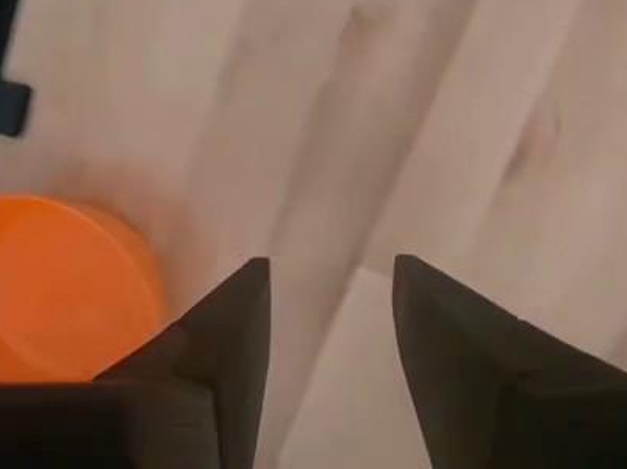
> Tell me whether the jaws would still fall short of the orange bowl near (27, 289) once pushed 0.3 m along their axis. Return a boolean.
false
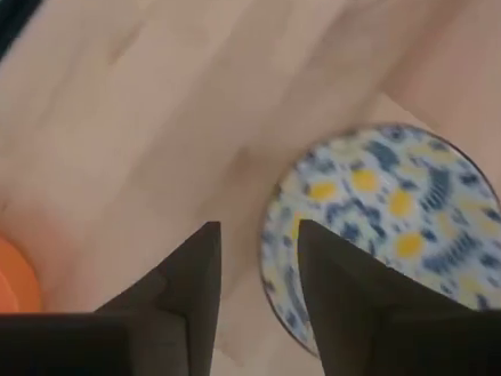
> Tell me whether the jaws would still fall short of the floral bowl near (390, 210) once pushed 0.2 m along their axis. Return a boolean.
false
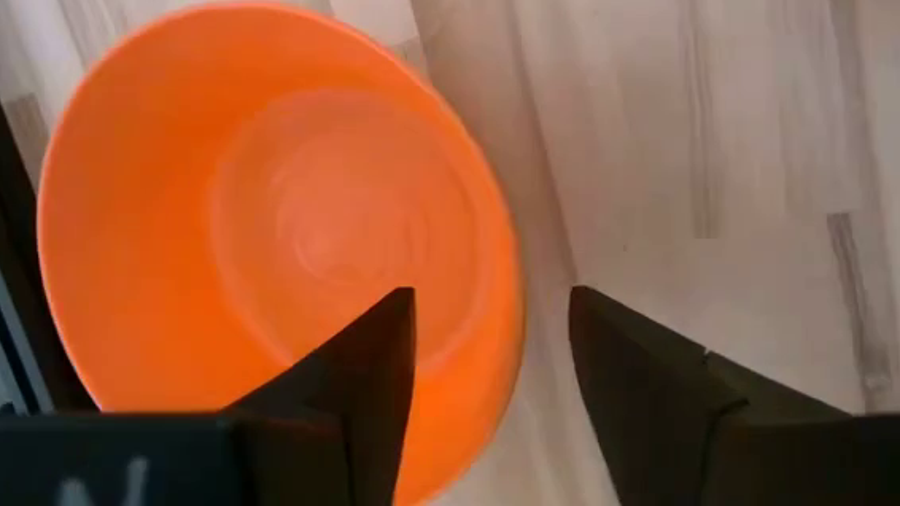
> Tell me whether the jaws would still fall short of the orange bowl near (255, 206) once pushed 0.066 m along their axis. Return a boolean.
false
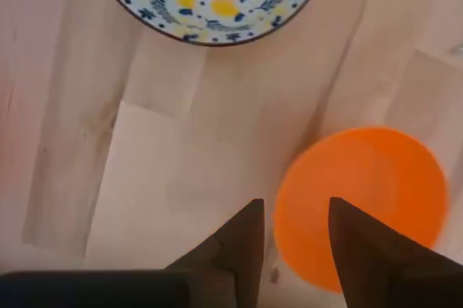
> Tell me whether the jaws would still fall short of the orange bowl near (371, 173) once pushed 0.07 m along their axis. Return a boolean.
true
